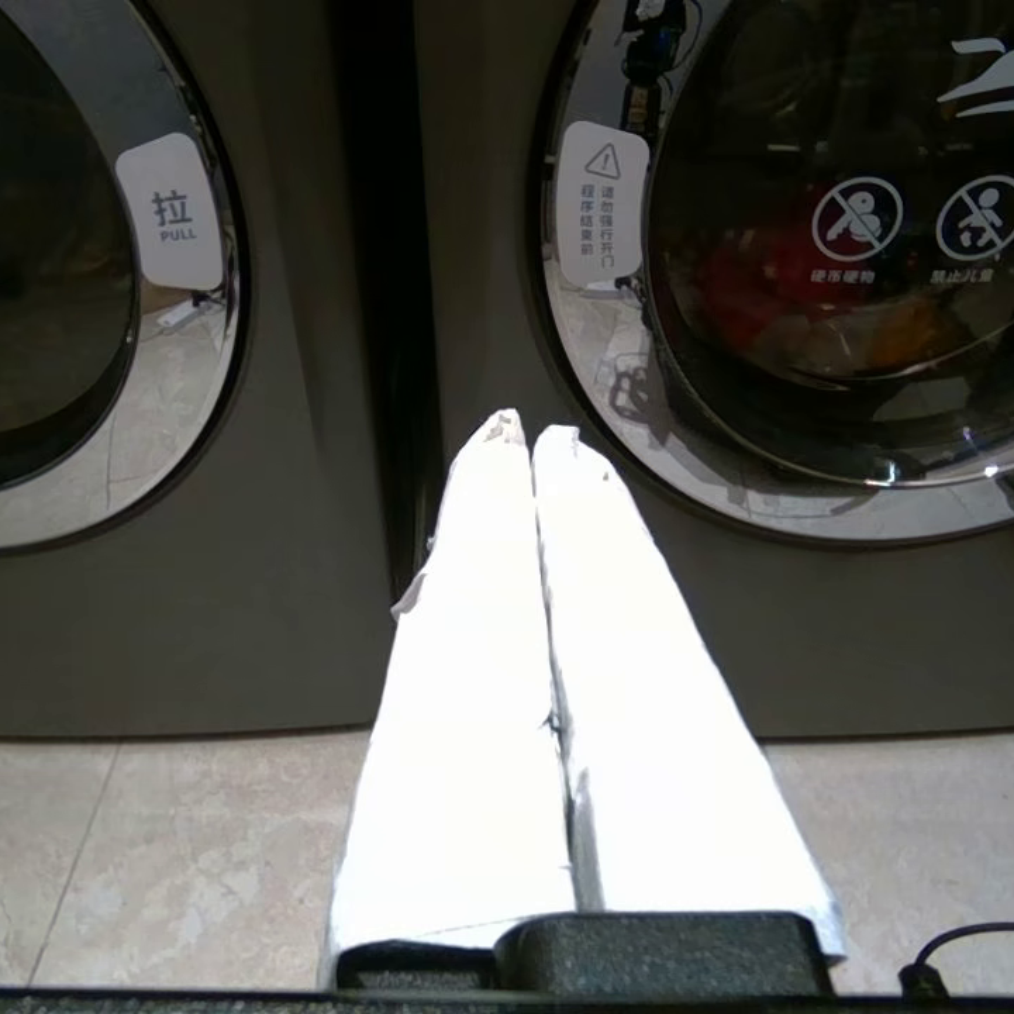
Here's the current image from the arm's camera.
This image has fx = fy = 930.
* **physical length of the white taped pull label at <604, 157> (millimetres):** 97
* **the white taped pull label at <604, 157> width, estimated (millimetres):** 53
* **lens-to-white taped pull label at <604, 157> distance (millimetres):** 559
